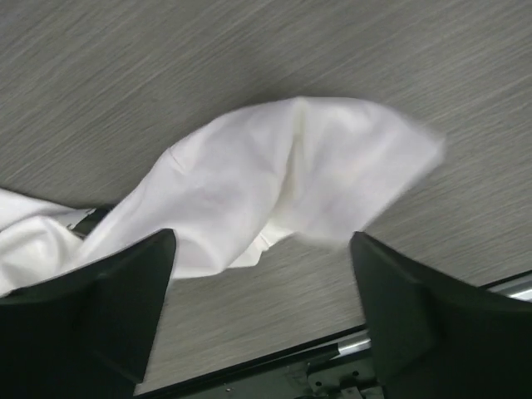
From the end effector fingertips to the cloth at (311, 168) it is 12 cm.
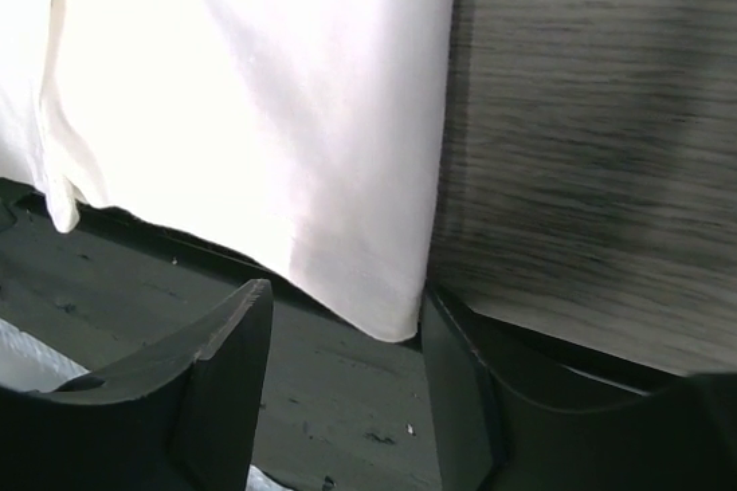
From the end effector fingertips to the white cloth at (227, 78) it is 7 cm.
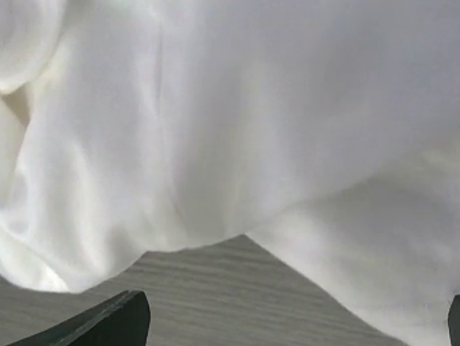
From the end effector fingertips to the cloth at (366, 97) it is 6 cm.
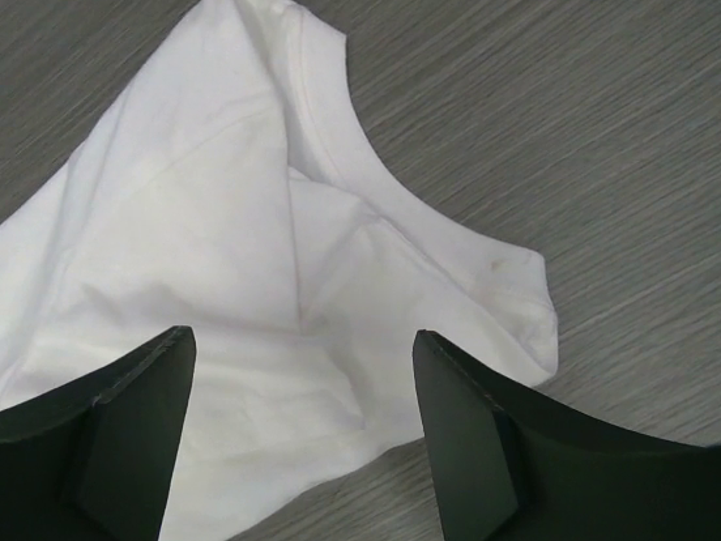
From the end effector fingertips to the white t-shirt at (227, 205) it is 14 cm.
